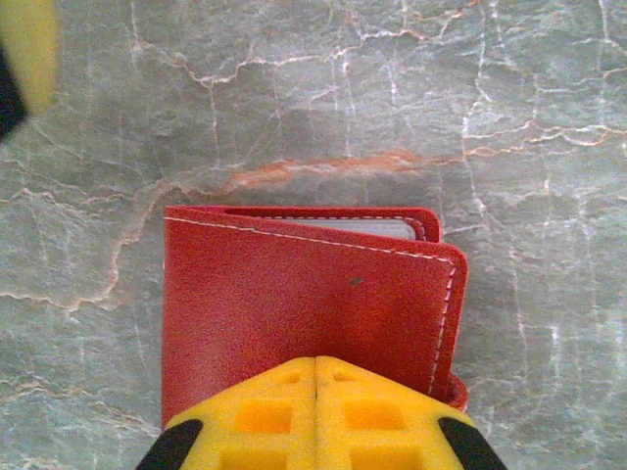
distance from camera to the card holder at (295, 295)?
That's 9.1 cm.

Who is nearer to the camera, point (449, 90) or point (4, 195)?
Point (449, 90), it seems.

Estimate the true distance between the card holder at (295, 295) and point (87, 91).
My estimate is 9.3 cm.

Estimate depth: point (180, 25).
About 10.9 cm from the camera.

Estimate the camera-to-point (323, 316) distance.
Roughly 9.0 cm from the viewpoint.

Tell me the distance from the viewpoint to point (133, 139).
Roughly 11.6 cm.

